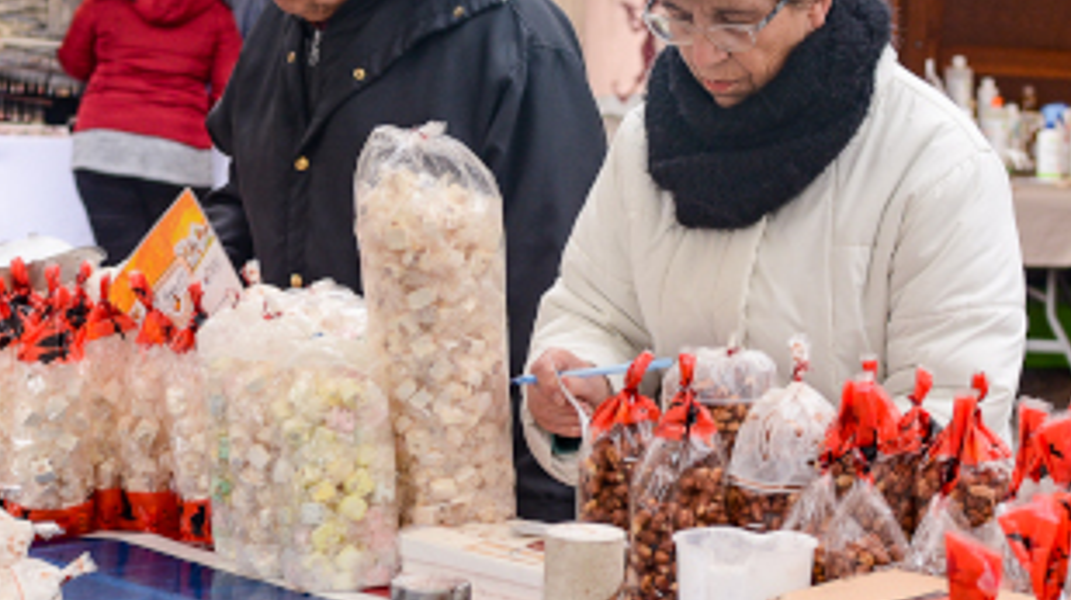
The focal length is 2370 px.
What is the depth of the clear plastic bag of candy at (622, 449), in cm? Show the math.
Opposite edges: (644, 352), (596, 523)
Physical size ≈ 20.2 cm
Apparent size = √((644 − 596)² + (523 − 352)²) = 178 px
Distance = focal length × physical size / apparent size = 2370 × 20.2 / 178 = 269.0 cm
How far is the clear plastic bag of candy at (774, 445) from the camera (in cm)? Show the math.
Opposite edges: (802, 335), (735, 526)
Physical size ≈ 21.7 cm
Apparent size = √((802 − 735)² + (526 − 335)²) = 202 px
Distance = focal length × physical size / apparent size = 2370 × 21.7 / 202 = 254.6 cm
